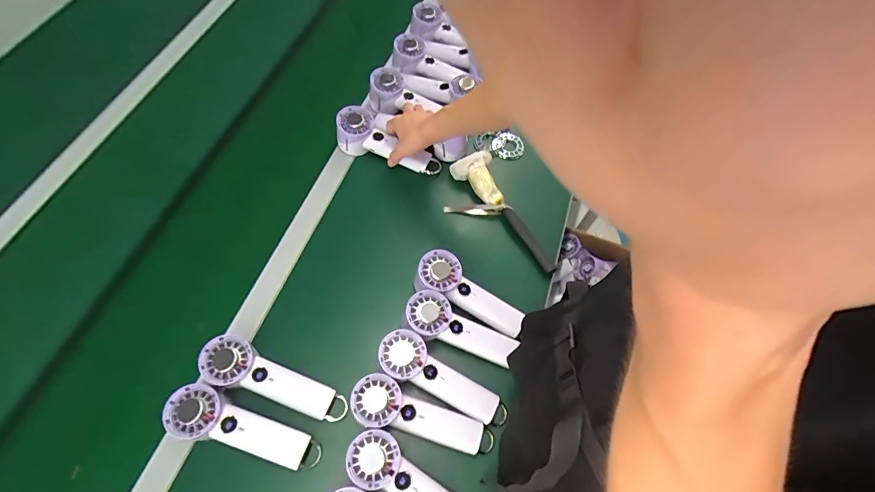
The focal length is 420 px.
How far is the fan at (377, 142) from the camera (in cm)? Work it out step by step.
Edges: (341, 108), (436, 174)
Real size ≈ 21.6 cm
Size in the image = √((436 - 341)² + (174 - 108)²) = 116 px
Distance = focal length · real size / size in the image = 420 · 21.6 / 116 = 78.2 cm
